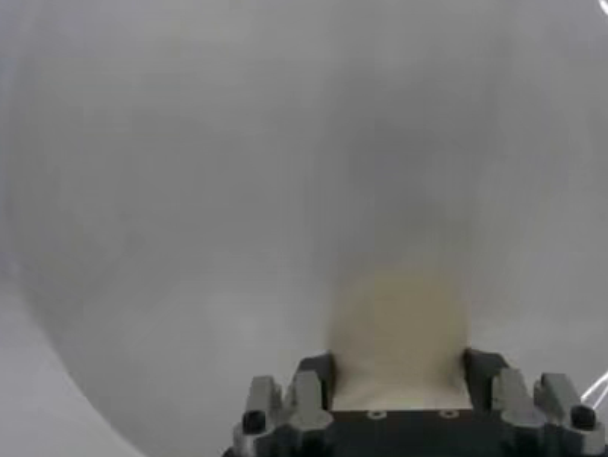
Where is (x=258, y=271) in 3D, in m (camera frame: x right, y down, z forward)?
(-0.020, 0.020, 0.240)

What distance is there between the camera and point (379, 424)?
156 millimetres

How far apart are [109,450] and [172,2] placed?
20.2 cm

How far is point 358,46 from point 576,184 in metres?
0.132

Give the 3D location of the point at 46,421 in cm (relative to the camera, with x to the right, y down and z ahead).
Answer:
(-11.5, 8.8, 24.1)

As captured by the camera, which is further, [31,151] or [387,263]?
[387,263]

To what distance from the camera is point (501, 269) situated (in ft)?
0.813

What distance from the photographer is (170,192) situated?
0.765 feet

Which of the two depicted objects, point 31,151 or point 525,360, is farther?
point 525,360

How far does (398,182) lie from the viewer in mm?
242

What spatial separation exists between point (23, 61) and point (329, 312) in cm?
16.3

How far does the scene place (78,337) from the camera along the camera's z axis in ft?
0.773

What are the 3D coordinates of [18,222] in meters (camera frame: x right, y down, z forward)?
(-0.115, -0.002, 0.222)

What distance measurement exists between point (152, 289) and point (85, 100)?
84mm

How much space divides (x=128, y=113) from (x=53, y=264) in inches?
2.81

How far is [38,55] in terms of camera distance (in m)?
0.216

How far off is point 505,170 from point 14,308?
23.7 cm

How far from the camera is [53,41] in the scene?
0.711ft

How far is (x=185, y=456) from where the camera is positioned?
24.2 centimetres

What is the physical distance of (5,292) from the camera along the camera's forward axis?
23.6cm
